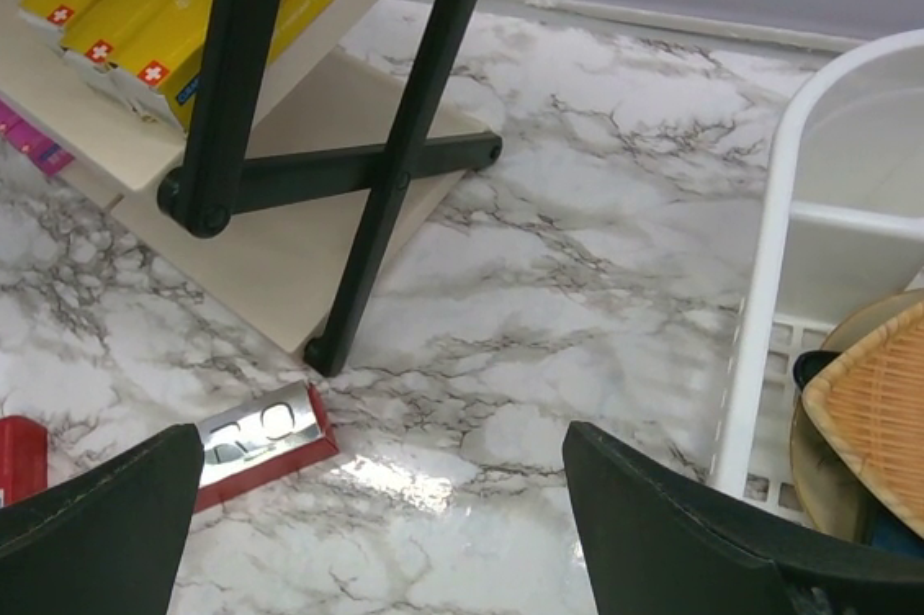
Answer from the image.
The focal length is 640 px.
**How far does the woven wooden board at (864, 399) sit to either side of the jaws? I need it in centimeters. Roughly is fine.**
right 26 cm

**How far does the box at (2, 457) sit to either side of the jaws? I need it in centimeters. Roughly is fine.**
left 29 cm

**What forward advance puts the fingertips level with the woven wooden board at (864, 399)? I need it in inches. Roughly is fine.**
5 in

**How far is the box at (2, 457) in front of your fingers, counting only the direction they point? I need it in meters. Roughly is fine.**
0.17 m

